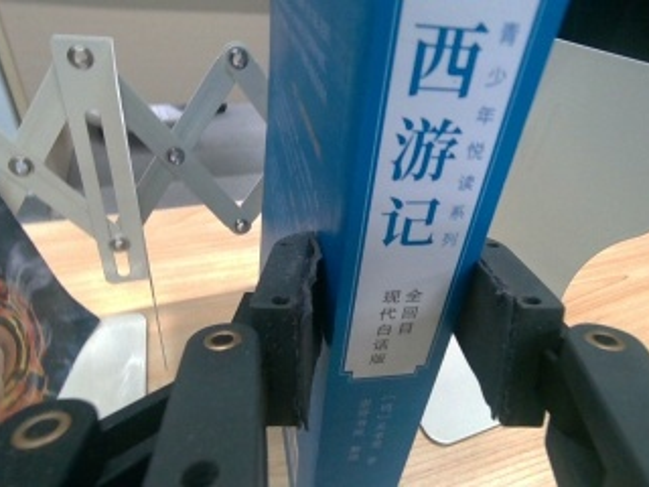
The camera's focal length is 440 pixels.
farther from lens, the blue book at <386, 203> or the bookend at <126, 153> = The bookend
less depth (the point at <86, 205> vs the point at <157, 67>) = The point at <86, 205>
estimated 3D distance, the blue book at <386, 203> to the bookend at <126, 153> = 183 mm
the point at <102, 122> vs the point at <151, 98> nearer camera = The point at <102, 122>
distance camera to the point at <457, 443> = 219 mm
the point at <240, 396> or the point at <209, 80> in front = The point at <240, 396>
